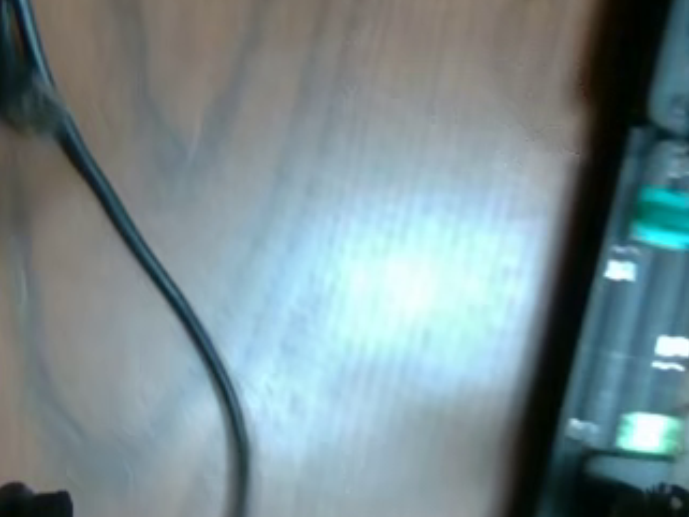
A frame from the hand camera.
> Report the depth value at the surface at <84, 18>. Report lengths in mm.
Estimated at 202 mm.
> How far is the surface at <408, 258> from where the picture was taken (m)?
Approximately 0.25 m.
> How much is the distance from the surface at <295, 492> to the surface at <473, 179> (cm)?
About 13 cm apart.
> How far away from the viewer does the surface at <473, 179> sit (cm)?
Approximately 26 cm.
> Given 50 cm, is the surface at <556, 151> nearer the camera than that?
yes
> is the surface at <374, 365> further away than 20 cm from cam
yes
